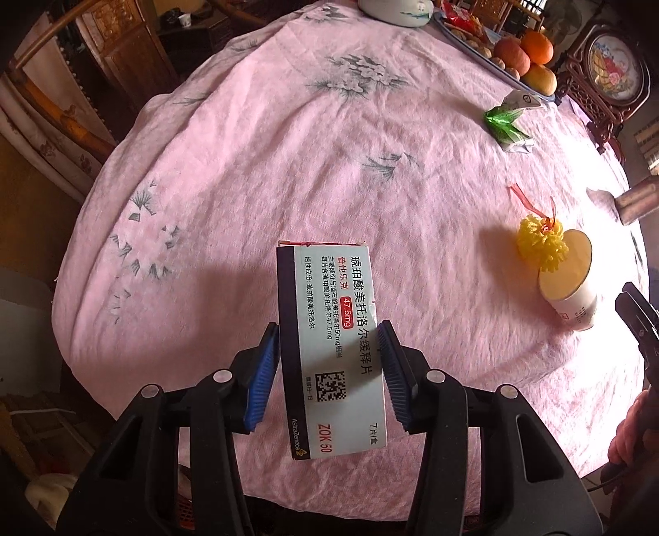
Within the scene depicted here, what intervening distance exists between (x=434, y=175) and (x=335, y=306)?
0.15 metres

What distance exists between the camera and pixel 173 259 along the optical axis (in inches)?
5.59

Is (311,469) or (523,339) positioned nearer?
(311,469)

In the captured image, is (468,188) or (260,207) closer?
(260,207)

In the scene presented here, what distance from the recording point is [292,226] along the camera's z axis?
16.1 cm

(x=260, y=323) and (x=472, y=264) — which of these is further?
(x=472, y=264)

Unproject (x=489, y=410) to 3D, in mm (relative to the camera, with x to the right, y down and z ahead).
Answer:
(53, 49, 62)

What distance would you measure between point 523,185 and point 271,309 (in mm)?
275

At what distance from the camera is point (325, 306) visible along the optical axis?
0.11 m

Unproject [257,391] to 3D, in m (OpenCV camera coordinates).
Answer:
(-0.025, 0.044, 0.077)

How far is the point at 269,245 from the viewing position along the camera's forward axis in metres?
0.16

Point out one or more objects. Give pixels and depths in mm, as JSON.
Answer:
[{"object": "round table", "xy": [288, 156], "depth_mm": 176}, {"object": "flat cardboard pill box", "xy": [330, 338], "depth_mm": 108}]

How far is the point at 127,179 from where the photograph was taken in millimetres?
141

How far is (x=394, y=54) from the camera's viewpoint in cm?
24.1

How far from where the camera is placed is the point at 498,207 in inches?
7.53

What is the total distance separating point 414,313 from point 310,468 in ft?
0.39

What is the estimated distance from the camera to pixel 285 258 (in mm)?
117

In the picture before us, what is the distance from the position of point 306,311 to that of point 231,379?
1.82 inches
